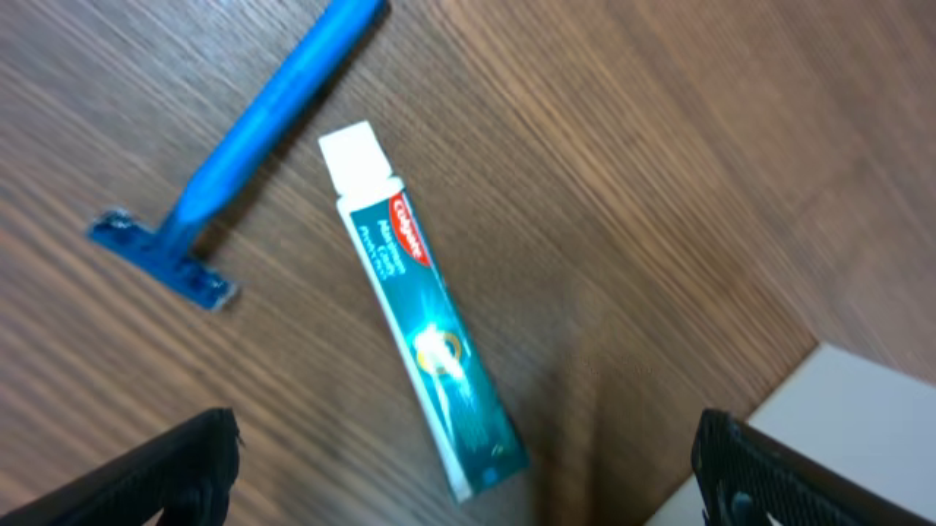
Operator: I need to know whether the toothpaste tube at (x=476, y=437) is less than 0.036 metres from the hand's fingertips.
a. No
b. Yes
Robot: a
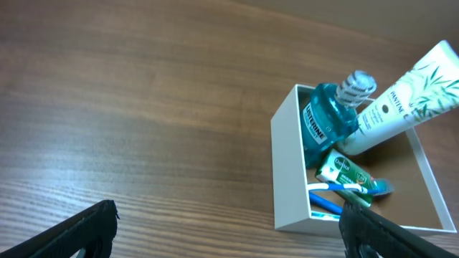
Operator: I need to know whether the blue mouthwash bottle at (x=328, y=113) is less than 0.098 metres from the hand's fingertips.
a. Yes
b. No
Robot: b
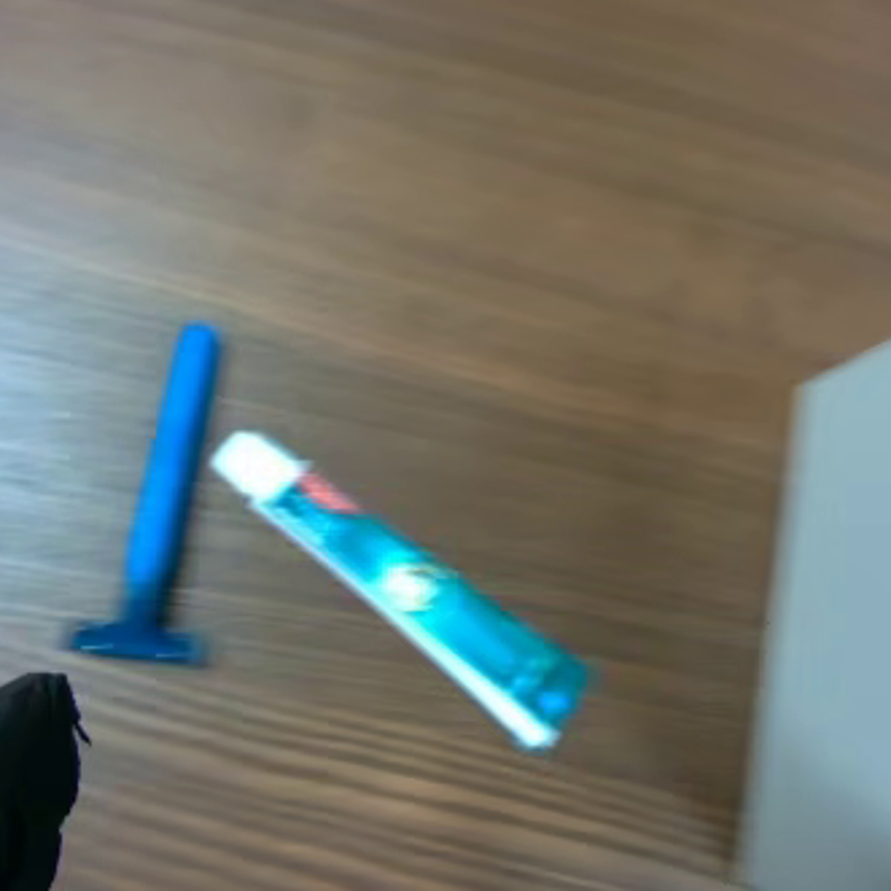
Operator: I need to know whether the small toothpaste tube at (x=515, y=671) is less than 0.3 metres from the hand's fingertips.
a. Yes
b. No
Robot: a
